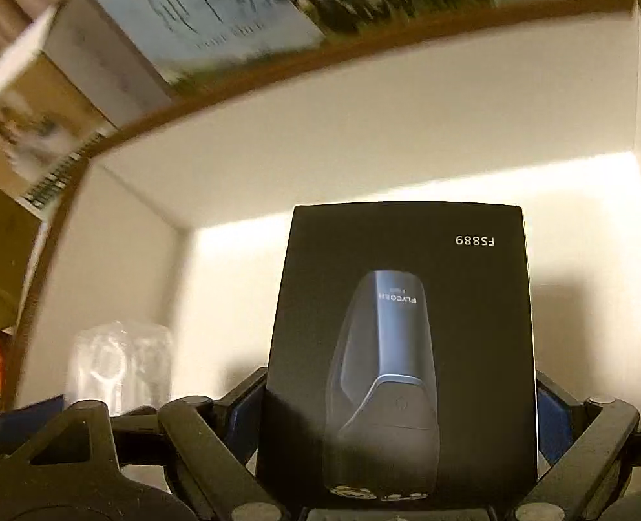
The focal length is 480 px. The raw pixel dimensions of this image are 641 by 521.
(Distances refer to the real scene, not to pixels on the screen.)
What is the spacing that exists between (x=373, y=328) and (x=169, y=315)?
25.5 cm

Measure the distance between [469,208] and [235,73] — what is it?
283mm

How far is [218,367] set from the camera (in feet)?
1.004

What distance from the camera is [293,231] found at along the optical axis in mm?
151

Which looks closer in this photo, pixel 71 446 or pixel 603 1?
pixel 71 446

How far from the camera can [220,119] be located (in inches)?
10.32

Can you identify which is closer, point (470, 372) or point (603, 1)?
point (470, 372)

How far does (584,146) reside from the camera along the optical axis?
0.239 m

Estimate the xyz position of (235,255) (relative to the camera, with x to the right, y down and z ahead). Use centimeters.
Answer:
(-6.1, -0.3, 34.4)

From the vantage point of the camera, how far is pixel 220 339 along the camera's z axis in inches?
12.46

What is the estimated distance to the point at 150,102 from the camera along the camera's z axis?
0.442 m

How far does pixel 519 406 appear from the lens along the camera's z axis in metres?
0.111

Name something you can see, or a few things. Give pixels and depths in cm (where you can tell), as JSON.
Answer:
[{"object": "box", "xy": [372, 116], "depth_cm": 24.6}, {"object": "clear plastic case", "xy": [120, 362]}, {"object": "black carton", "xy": [402, 329], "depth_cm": 12.7}]

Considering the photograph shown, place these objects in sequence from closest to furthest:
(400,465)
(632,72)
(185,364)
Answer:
(400,465), (632,72), (185,364)

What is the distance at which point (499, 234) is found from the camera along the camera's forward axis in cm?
13.5

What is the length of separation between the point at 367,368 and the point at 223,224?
26.0cm

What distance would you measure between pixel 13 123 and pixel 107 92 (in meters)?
0.087

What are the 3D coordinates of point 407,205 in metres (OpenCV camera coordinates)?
(0.027, -0.017, 0.146)
